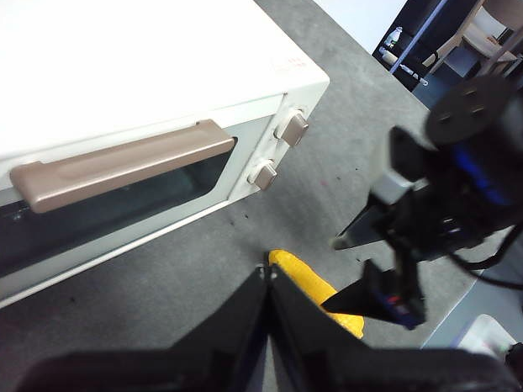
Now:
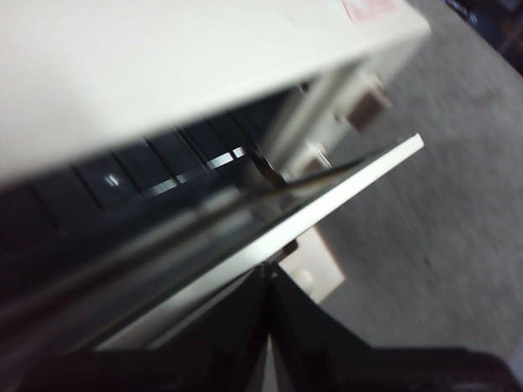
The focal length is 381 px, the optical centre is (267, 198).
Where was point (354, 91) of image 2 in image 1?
[283, 119]
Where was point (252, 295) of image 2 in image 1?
on the gripper
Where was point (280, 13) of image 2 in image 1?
[233, 66]
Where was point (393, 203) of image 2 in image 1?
[329, 214]
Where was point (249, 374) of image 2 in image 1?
on the gripper
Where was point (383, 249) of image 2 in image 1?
[319, 245]
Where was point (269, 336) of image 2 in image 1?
on the gripper
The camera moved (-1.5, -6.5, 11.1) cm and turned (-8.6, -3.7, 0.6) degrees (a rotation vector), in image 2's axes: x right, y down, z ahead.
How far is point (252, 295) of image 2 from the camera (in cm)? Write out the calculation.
In image 1: it moves with the camera, so can't triangulate
Depth by eye ~ 10.4 cm
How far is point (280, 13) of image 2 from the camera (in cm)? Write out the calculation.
In image 1: (233, 66)
Lens distortion: small
Corrected for the turn = (233, 66) rotated by (8.6, 3.7, -0.6) degrees = (255, -1)
Parallax in x = 255 - 280 = -25 px
Pixels from centre = 255 - 267 = -12 px
Depth = (focal length * move right - pixels from centre * move ahead) / parallax = (381 * (-1.5) - (-12) * 11.1) / (-25) = (-571.5 - (-133.2)) / (-25) = -438.3 / (-25) = 17.5 cm
